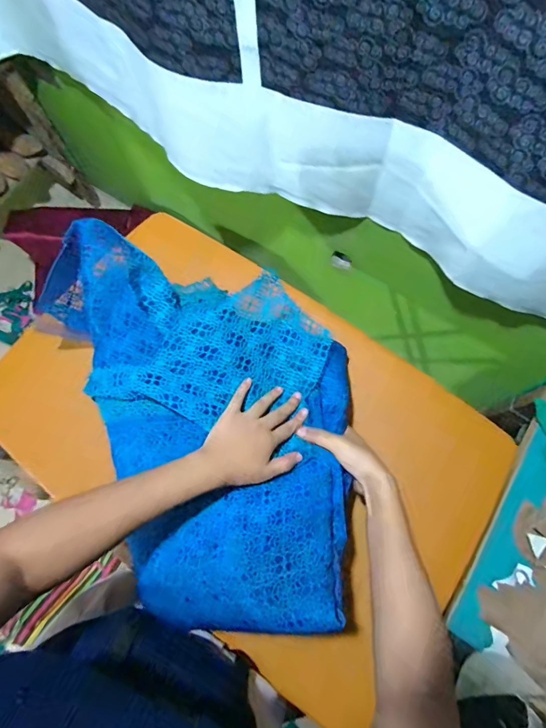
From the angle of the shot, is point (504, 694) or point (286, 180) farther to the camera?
point (286, 180)

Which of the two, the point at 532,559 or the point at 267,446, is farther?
the point at 532,559

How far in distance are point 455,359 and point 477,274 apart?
35.6 centimetres

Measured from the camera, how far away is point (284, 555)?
1.339ft

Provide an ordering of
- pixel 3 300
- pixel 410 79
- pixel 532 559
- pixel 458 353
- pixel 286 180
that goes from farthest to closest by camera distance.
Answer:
pixel 3 300
pixel 458 353
pixel 286 180
pixel 532 559
pixel 410 79

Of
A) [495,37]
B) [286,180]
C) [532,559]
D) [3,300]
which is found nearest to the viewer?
[495,37]

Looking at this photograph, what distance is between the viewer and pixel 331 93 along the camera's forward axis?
57.9 cm

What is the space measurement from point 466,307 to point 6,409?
39.41 inches

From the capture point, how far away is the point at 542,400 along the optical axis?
2.349 feet

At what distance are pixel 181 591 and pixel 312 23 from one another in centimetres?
70.7

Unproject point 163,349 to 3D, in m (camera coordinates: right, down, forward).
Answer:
(-0.139, -0.019, 0.488)

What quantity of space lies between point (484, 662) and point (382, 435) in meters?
0.374

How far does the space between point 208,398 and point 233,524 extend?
154 mm

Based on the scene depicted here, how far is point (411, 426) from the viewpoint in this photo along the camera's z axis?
73.1 centimetres

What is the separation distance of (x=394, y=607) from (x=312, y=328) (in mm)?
336

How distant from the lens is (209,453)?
438 millimetres

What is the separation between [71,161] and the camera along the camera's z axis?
1426mm

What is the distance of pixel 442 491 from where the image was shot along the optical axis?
0.674 metres

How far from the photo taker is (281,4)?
49.3cm

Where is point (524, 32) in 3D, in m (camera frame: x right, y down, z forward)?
(0.269, -0.355, 0.414)

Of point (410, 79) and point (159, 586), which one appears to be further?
point (410, 79)

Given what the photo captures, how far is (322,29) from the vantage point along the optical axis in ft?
1.638

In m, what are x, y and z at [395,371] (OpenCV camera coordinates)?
(0.238, 0.014, 0.747)
